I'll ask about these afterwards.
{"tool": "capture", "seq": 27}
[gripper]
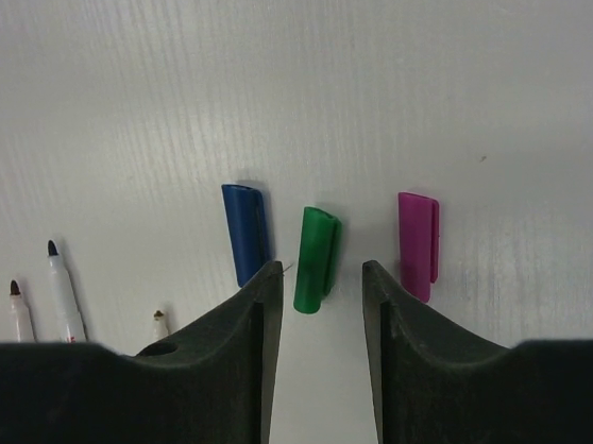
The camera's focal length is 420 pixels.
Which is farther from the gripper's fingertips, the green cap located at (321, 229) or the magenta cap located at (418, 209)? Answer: The magenta cap
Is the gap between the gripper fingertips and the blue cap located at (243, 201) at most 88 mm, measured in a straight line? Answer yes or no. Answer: Yes
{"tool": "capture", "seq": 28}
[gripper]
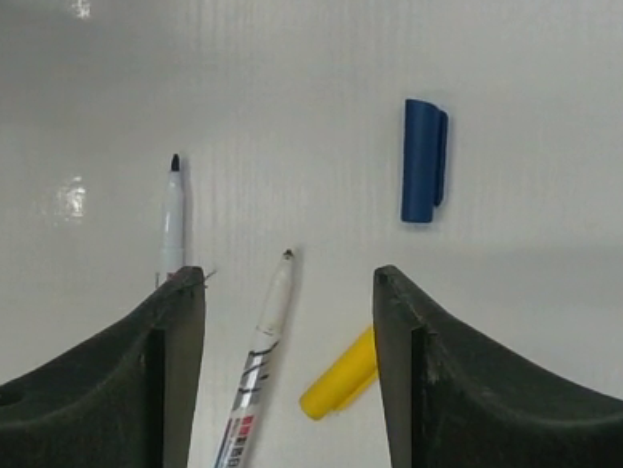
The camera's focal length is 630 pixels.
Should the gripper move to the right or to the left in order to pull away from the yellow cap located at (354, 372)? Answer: Left
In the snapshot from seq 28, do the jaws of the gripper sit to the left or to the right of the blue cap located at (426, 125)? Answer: Left
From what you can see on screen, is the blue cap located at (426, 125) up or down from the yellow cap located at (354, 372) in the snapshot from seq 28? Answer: Up
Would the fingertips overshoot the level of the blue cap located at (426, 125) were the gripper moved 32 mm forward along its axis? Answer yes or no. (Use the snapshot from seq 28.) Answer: No
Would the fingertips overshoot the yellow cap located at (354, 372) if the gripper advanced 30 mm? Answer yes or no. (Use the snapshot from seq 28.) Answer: Yes
